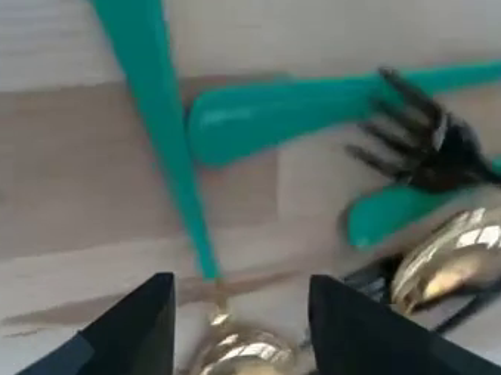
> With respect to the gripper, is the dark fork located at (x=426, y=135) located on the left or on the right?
right
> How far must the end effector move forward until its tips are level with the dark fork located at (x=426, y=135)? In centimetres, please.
4.3 centimetres
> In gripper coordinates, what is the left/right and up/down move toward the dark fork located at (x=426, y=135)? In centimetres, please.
5.5 centimetres to the right, then 2.8 centimetres up
